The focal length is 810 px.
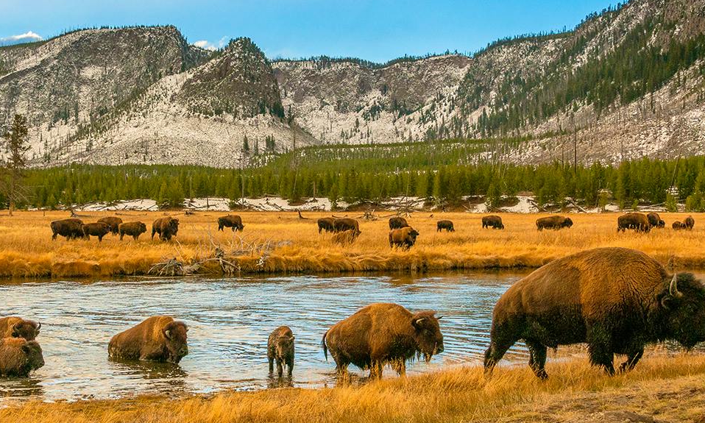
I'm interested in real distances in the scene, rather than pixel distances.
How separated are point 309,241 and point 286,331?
32.6 m

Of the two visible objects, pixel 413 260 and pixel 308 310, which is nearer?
pixel 308 310

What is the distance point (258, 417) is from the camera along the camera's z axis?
12346 millimetres

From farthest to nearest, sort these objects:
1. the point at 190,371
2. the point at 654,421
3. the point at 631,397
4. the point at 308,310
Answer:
the point at 308,310
the point at 190,371
the point at 631,397
the point at 654,421

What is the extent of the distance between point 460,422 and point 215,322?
1545 cm

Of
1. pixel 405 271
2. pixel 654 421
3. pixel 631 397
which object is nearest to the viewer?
pixel 654 421

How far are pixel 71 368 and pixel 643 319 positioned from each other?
12393 millimetres

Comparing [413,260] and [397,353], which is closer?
[397,353]

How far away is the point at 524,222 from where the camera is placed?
80357mm

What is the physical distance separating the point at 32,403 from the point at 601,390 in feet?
31.5

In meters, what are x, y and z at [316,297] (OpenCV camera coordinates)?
(-1.48, 3.31, 31.73)

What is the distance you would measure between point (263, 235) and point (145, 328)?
3652 centimetres

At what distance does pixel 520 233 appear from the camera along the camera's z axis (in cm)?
5921

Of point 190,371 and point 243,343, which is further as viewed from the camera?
point 243,343

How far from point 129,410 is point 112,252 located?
3011 centimetres

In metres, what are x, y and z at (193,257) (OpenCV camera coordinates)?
(-8.43, 2.41, 42.16)

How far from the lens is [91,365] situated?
19194mm

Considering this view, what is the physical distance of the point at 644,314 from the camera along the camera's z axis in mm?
13959

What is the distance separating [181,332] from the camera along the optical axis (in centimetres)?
1918

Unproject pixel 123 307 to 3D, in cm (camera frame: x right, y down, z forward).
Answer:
(-814, 342, 2816)

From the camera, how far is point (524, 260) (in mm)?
43964

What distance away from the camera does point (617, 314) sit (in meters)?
14.1

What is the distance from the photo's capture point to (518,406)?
12236 mm
